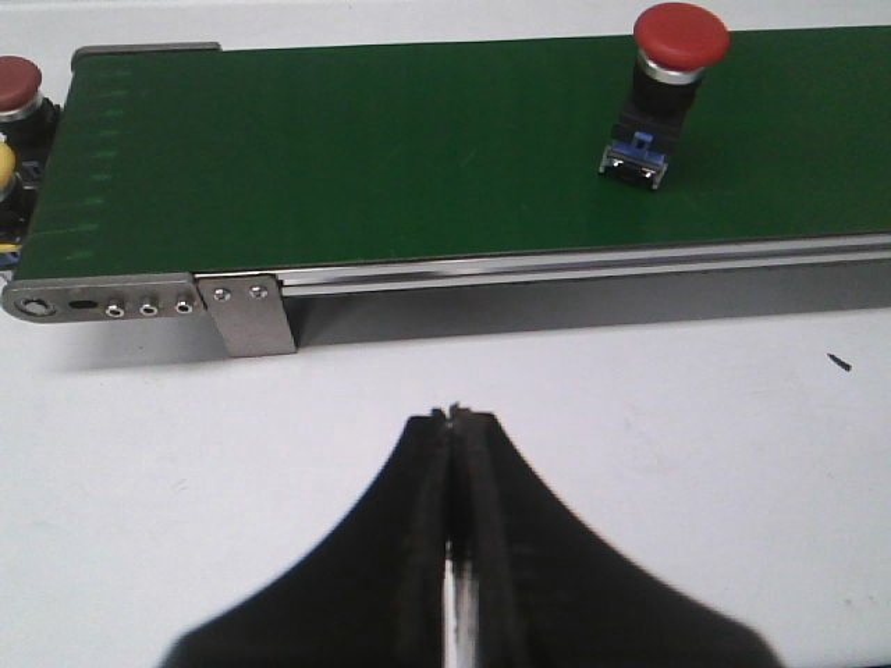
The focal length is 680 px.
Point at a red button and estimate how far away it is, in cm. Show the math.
Pixel: (678, 35)
Opposite edges: (635, 36), (728, 36)
Span in the image = 728 - 635 = 93 px
Physical span ≈ 3.7 cm
Distance = focal length * physical span / span in the image = 680 * 3.7 / 93 = 27.1 cm
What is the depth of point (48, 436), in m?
0.325
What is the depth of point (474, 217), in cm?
31.7
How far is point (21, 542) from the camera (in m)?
0.299
